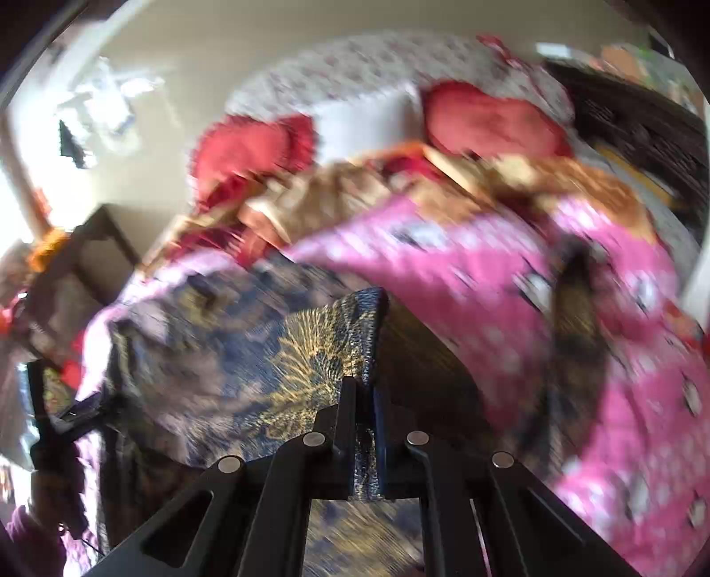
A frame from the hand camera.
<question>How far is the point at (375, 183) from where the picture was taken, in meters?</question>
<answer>0.318 m.</answer>
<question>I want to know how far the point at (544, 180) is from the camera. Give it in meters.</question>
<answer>0.281 m.</answer>
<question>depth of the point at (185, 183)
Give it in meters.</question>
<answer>1.064 m.</answer>
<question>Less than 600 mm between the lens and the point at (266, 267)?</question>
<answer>Yep.</answer>
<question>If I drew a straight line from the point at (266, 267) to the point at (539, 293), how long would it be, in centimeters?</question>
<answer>25.2 cm.</answer>
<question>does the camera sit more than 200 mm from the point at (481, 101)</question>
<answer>Yep.</answer>
